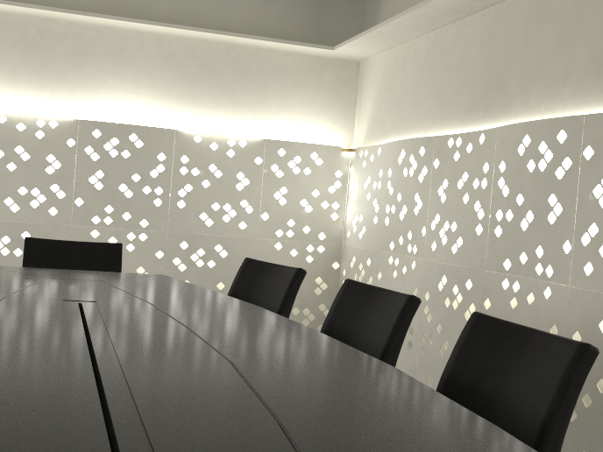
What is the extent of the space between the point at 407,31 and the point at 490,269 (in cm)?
159

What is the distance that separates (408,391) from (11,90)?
4.02 m

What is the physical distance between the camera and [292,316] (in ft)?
16.9

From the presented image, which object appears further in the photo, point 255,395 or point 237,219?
point 237,219

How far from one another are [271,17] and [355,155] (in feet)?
3.55

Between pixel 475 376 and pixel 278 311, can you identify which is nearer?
pixel 475 376

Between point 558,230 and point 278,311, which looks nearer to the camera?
point 278,311

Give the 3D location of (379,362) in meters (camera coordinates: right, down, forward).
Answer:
(0.16, 0.29, 1.65)

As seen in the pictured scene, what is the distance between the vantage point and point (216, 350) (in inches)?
63.6

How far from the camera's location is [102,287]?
8.28ft

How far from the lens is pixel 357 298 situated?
241cm

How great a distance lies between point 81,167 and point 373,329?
2993 mm

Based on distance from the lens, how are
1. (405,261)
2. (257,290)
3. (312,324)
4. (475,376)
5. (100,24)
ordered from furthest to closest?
(312,324) > (100,24) > (405,261) > (257,290) > (475,376)

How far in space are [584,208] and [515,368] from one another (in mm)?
1467

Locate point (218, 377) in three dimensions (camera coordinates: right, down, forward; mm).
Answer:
(-147, 267, 1368)

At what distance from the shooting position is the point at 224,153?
5001 mm

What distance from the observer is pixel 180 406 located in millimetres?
1152

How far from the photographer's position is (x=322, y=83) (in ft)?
17.5

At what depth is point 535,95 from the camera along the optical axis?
11.2 feet

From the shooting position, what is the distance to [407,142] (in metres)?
4.37

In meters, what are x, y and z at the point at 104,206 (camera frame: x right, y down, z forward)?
(-1.22, -0.12, 4.78)

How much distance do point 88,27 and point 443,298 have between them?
276cm

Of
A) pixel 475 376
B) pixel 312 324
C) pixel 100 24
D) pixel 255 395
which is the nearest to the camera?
pixel 255 395
